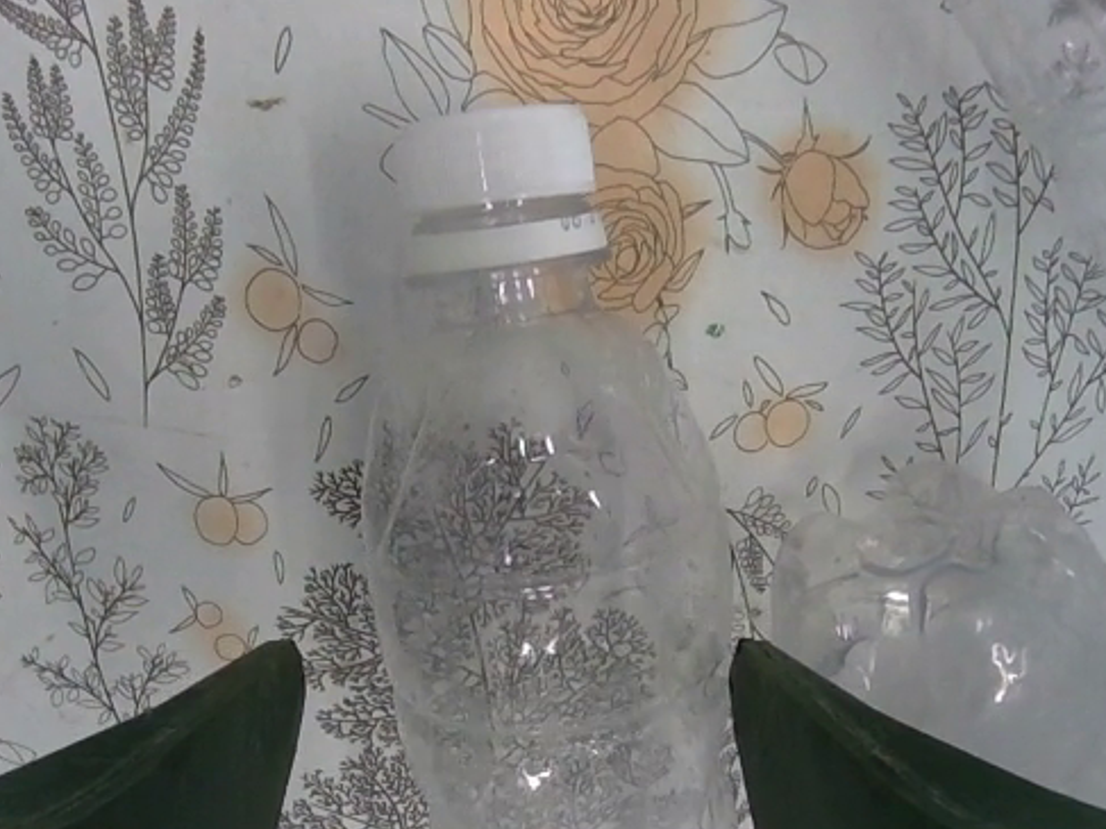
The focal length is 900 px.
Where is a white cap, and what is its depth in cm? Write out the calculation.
Pixel: (493, 155)
Edges: (487, 109), (498, 201)
Apparent span = sqrt((498 - 487)^2 + (201 - 109)^2) = 93 px
Physical span: about 1.4 cm
Depth = focal length * physical span / apparent span = 900 * 1.4 / 93 = 13.5 cm
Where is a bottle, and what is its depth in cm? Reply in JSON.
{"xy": [546, 530], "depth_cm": 16.6}
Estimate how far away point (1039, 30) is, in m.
0.161
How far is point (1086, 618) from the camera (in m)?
0.151
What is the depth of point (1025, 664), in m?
0.146
